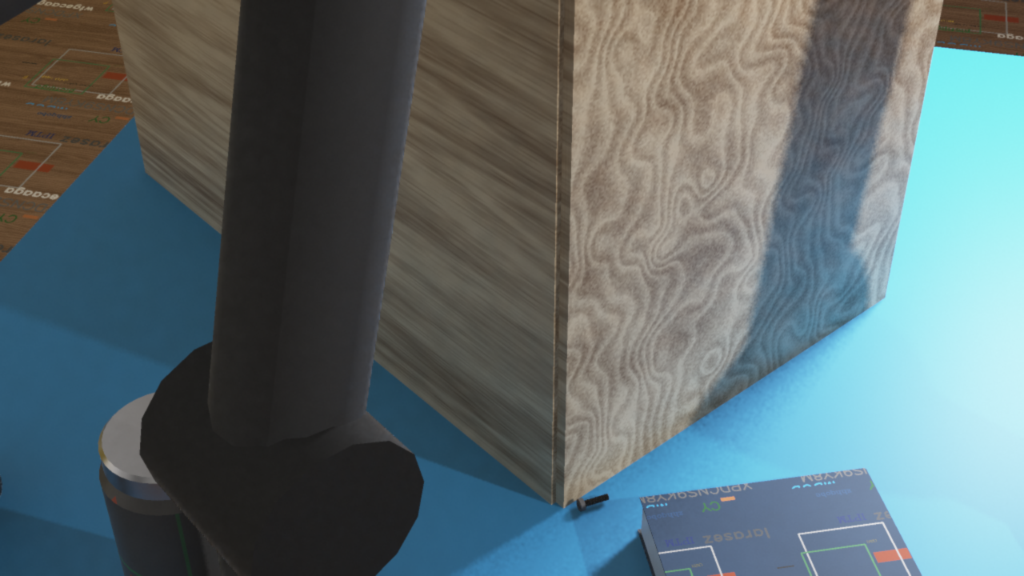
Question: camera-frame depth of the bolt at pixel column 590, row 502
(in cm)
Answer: In camera coordinates, the bolt at pixel column 590, row 502 has a depth of 81.6 centimetres.

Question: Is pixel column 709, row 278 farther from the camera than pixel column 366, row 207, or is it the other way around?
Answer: Of pixel column 709, row 278 and pixel column 366, row 207, the one with the larger depth is pixel column 709, row 278.

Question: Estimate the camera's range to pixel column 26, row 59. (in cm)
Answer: In this image, the depth of pixel column 26, row 59 is roughly 304.1 centimetres.

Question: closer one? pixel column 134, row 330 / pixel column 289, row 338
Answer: Between pixel column 134, row 330 and pixel column 289, row 338, the lens is nearest to pixel column 289, row 338.

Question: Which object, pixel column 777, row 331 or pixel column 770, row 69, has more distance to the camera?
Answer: Checking pixel column 777, row 331 against pixel column 770, row 69, the farther from the camera turns out to be pixel column 777, row 331.

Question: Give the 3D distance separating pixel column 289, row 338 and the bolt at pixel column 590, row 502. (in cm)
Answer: The segment joining pixel column 289, row 338 and the bolt at pixel column 590, row 502 has a length of 34.7 centimetres.

